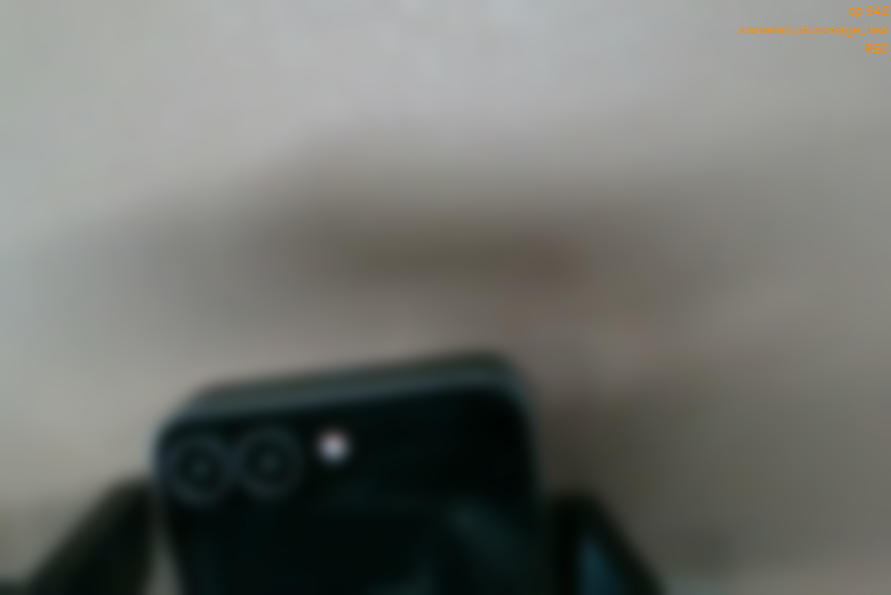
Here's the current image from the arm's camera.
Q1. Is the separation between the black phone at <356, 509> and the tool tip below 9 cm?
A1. Yes

